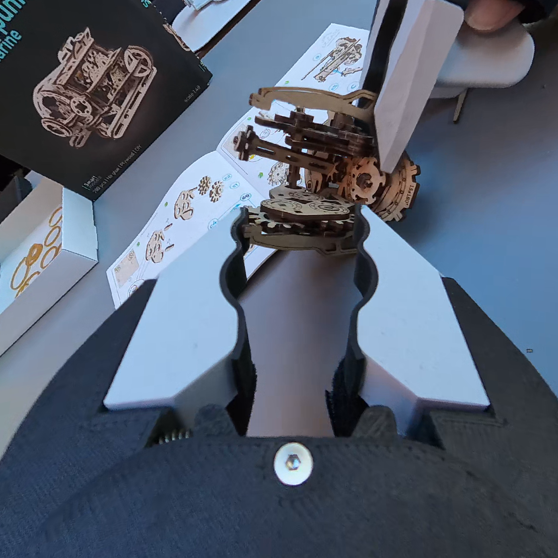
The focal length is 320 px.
[request] which is deeper the black product box seen at (55, 53) or pixel (555, 378)
a: pixel (555, 378)
b: the black product box seen at (55, 53)
[reply] b
[request] which is deeper pixel (301, 204) or pixel (378, 263)
a: pixel (378, 263)
b: pixel (301, 204)
[reply] b
[request] which is deeper pixel (14, 238) or pixel (400, 73)
a: pixel (400, 73)
b: pixel (14, 238)
[reply] b
[request] which is deeper pixel (509, 67) or pixel (133, 100)
a: pixel (509, 67)
b: pixel (133, 100)
[reply] b
